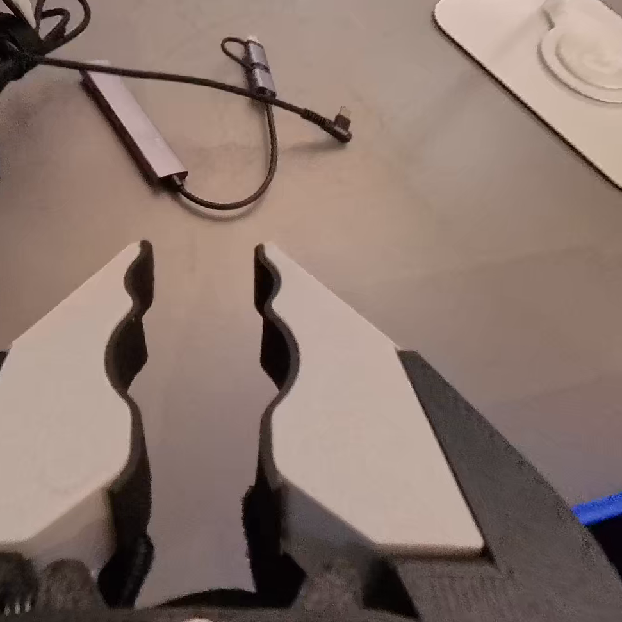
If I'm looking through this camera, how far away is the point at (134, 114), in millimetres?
300 millimetres
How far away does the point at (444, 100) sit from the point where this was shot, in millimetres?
401 millimetres
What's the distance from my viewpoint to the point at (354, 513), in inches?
2.8 inches
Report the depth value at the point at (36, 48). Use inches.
9.9 inches
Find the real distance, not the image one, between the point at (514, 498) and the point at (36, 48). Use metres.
0.299 metres
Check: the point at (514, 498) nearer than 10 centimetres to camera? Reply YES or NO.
YES
